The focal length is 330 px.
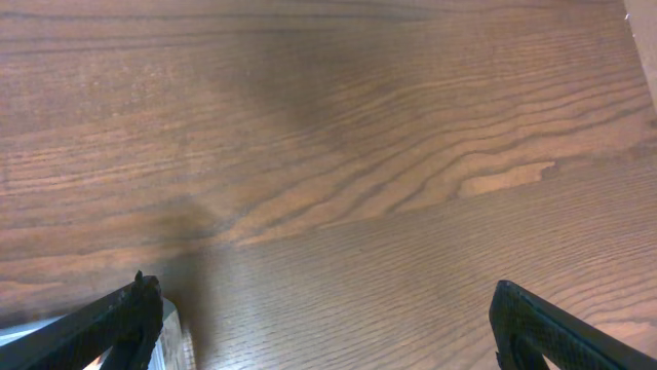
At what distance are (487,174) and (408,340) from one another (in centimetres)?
18.4

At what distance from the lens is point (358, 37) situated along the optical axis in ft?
1.11

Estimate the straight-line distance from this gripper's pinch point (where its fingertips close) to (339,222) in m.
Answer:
0.22

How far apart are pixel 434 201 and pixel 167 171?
252 millimetres

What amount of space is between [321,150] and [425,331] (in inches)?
7.77

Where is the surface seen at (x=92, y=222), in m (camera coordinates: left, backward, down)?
(0.194, -0.276, 0.033)

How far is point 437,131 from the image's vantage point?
34.1 centimetres

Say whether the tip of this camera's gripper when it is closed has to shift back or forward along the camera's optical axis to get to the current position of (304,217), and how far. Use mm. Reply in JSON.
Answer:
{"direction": "forward", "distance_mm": 212}

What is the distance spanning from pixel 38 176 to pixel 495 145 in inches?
16.75

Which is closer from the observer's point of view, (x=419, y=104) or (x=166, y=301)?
(x=166, y=301)

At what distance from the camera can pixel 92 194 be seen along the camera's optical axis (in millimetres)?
279

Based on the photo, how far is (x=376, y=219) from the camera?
0.32 m

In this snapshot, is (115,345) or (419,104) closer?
(115,345)

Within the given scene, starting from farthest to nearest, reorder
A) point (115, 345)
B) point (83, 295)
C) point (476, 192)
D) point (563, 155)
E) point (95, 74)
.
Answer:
point (563, 155) → point (476, 192) → point (95, 74) → point (83, 295) → point (115, 345)

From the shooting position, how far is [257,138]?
1.010ft

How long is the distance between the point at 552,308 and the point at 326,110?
272 mm

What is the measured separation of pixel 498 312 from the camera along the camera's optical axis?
92 mm

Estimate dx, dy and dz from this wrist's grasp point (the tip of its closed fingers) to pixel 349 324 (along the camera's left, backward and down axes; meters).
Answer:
(-0.022, -0.208, 0.093)

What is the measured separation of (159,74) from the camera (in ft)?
0.98

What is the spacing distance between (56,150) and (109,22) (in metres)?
0.12

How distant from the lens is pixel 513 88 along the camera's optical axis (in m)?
0.36

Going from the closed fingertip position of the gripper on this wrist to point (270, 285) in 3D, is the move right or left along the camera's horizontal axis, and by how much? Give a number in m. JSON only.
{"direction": "left", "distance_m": 0.048}

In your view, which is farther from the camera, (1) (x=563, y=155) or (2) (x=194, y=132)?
(1) (x=563, y=155)

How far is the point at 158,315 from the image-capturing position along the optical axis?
95 mm

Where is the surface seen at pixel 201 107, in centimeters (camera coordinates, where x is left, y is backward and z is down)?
(11.2, -30.3, -6.9)

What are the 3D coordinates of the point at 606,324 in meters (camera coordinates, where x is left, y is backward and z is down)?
(-0.296, -0.348, 0.148)

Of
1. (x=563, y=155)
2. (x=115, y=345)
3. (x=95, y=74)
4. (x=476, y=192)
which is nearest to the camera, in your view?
(x=115, y=345)
